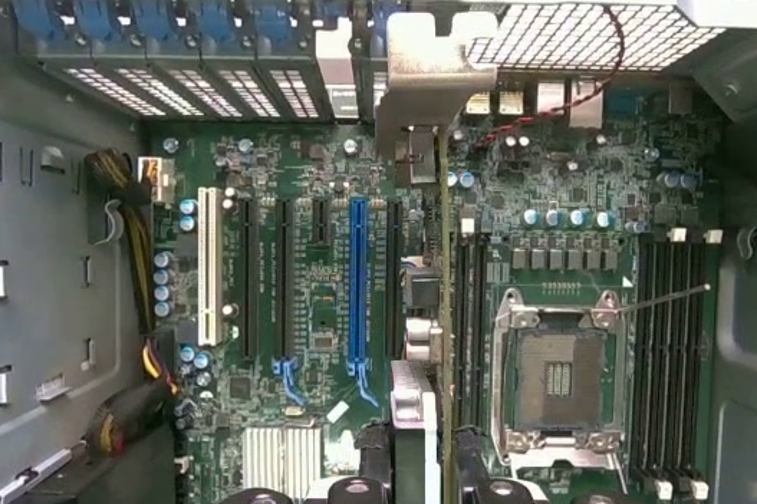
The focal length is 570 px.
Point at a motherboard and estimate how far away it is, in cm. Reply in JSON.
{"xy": [295, 260], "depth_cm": 31.8}
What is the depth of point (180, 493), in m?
0.32
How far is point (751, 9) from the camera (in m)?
0.18
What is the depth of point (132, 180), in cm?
25.6
